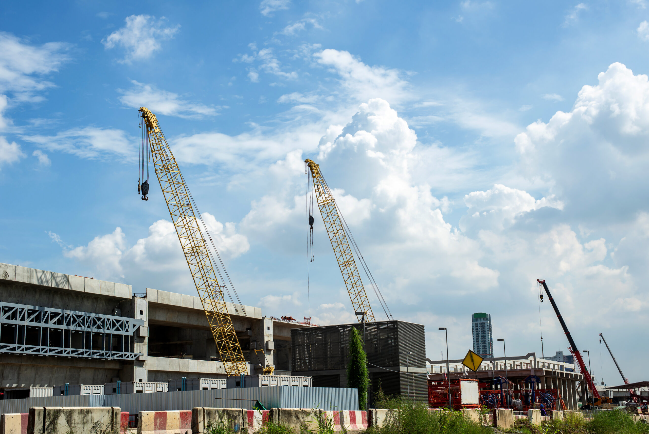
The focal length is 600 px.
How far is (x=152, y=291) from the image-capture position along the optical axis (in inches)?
2574

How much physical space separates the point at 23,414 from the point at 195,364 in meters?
57.7

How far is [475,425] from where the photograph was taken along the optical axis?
2530cm

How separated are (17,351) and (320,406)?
3358 cm

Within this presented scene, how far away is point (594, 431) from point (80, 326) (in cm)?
4604

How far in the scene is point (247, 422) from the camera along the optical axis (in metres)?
18.9

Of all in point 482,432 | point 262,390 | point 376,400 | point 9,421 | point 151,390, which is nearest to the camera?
point 9,421

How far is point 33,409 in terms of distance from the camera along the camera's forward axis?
1459cm

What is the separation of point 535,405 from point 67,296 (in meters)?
46.0

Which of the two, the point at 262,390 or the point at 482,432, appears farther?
the point at 262,390

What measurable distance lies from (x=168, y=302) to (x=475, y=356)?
4855 centimetres

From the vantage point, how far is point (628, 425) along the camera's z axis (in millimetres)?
33906

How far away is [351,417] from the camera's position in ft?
77.7

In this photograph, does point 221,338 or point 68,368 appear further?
point 221,338

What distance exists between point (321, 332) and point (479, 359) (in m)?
37.3

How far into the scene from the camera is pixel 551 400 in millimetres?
58062

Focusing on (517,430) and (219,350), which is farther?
(219,350)

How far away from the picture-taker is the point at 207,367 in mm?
73562

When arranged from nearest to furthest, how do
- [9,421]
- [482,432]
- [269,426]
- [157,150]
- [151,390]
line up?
[9,421]
[269,426]
[482,432]
[151,390]
[157,150]

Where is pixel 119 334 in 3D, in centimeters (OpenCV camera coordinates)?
(-2113, 1214, 6153)

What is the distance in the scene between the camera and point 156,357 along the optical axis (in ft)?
216

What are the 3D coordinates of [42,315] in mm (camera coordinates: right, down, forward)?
(-25856, 9009, 54594)

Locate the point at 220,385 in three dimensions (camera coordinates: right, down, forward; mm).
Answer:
(-7734, 12442, 44188)
